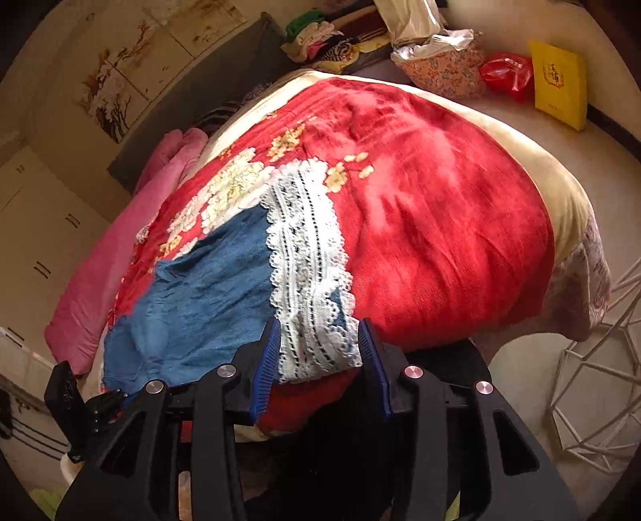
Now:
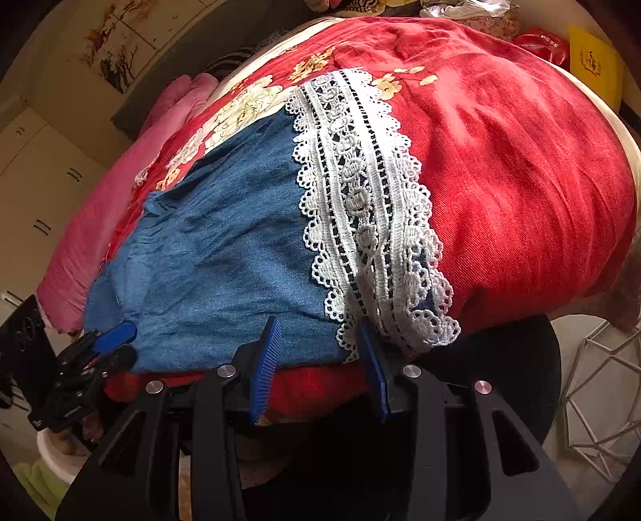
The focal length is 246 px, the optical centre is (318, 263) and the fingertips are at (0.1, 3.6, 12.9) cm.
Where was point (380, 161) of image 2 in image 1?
[319, 250]
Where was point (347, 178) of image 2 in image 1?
[299, 261]
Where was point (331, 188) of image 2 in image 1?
[290, 268]
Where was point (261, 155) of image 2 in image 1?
[245, 240]
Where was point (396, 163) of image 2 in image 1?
[328, 251]
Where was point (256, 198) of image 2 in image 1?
[245, 275]
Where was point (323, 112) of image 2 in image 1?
[286, 208]
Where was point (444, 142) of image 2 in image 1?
[365, 235]
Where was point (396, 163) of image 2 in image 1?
[329, 251]
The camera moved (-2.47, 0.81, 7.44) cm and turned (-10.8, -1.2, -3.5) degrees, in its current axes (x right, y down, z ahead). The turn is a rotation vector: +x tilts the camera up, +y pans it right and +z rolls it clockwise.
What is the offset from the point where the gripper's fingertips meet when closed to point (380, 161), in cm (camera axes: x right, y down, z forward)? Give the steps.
In image 1: (319, 250)
Lens distortion: too large to triangulate
Depth by eye ≈ 11.9 cm
Right of the camera ≈ 3.3 cm
Down from the camera ≈ -5.4 cm
From the fingertips = (right, down, depth) - fingertips = (3.3, -5.4, 11.9) - (0.1, 3.6, 12.9) = (3.2, -9.0, -1.0) cm
Between the fingers? no
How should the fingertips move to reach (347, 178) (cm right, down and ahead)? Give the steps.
In image 1: (299, 261)
Lens distortion: small
Without the rotation = (299, 261) rotated by (10.8, 1.2, 3.5) degrees = (305, 213)
Shift in x = 305 - 347 = -42 px
Pixels from centre = 305 - 318 = -13 px
Depth = (focal length × move right - pixels from centre × move ahead) / shift = (246 × (-2.47) - (-13) × 7.44) / (-42) = (-607.62 - (-96.72)) / (-42) = -510.9 / (-42) = 12.2 cm
Right of the camera ≈ 1.5 cm
Down from the camera ≈ -4.5 cm
From the fingertips = (right, down, depth) - fingertips = (1.5, -4.5, 12.2) - (0.1, 3.6, 12.9) = (1.4, -8.1, -0.7) cm
Between the fingers? no
